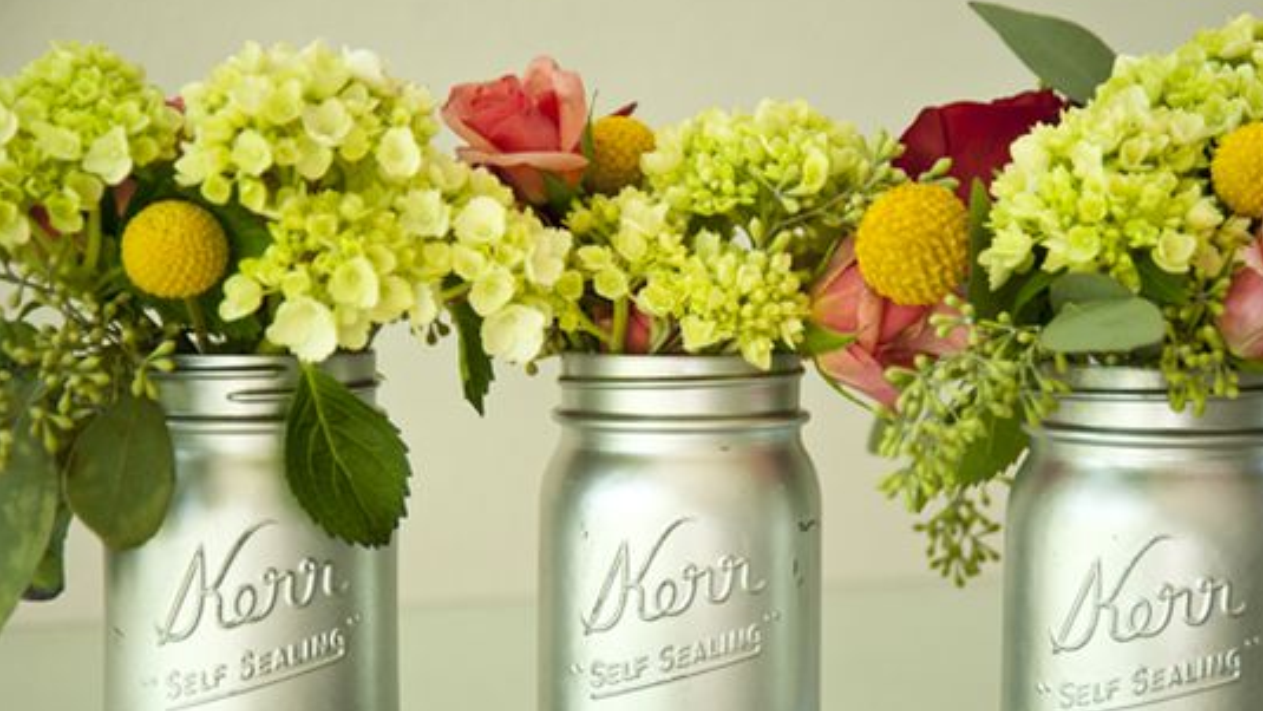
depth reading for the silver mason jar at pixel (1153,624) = 92.8 cm
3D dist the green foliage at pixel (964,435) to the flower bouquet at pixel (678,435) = 8.9 cm
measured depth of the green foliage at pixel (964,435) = 91.0 cm
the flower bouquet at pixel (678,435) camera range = 95.9 cm
